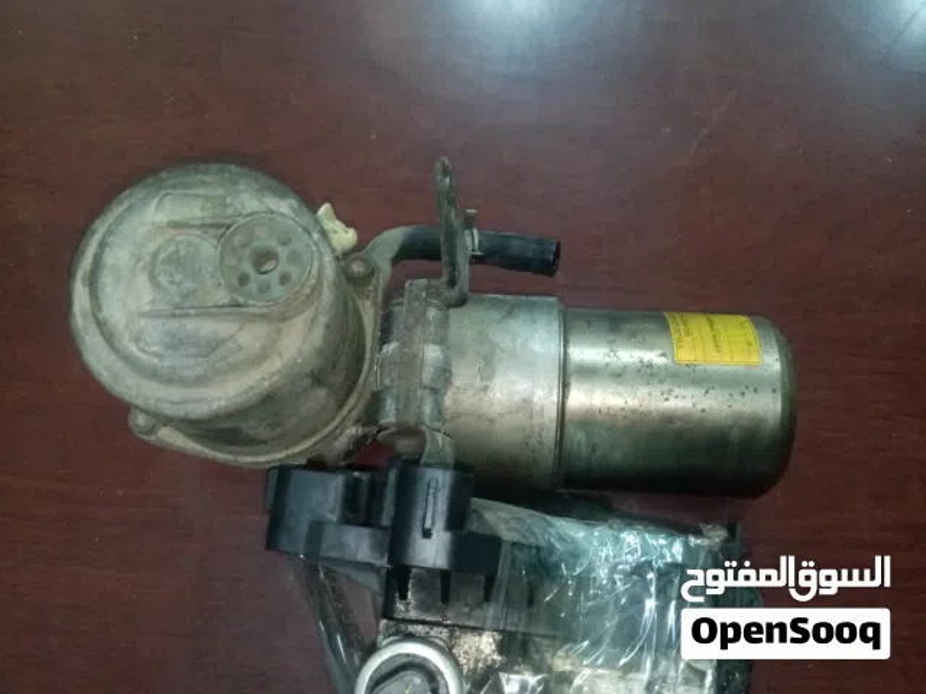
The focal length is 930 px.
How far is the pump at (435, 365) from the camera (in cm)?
33.7
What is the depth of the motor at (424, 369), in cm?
33.7
